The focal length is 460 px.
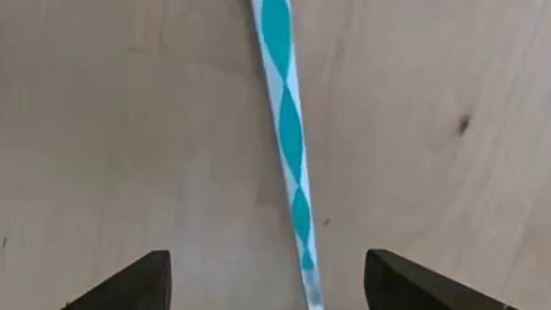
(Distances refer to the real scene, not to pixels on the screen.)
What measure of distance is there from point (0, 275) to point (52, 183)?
0.114 feet

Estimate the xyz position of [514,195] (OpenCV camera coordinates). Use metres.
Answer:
(0.078, 0.014, 0.160)

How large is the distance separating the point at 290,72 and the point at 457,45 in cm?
5.3

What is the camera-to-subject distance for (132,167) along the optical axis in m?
0.134

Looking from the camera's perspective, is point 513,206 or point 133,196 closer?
point 133,196

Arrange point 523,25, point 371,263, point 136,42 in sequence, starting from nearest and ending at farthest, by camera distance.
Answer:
1. point 371,263
2. point 136,42
3. point 523,25

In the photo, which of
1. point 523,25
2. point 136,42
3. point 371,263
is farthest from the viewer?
point 523,25

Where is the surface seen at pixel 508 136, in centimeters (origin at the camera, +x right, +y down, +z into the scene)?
(7.3, -0.5, 15.5)

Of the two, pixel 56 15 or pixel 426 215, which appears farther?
pixel 426 215

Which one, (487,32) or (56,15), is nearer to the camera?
(56,15)

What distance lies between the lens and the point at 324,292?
0.155 metres

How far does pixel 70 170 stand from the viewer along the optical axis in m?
0.131

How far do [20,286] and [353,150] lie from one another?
0.369ft

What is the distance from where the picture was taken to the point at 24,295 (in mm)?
135

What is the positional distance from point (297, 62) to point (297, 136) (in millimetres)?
22

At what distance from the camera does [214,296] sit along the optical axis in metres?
0.148

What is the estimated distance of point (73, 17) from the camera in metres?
0.123

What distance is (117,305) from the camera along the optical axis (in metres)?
0.071

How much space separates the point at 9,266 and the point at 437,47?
5.74 inches

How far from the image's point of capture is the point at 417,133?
0.489 ft

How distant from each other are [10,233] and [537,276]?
177 millimetres

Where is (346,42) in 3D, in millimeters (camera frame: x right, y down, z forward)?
(20, -32, 139)

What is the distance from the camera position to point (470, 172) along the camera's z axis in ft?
0.509
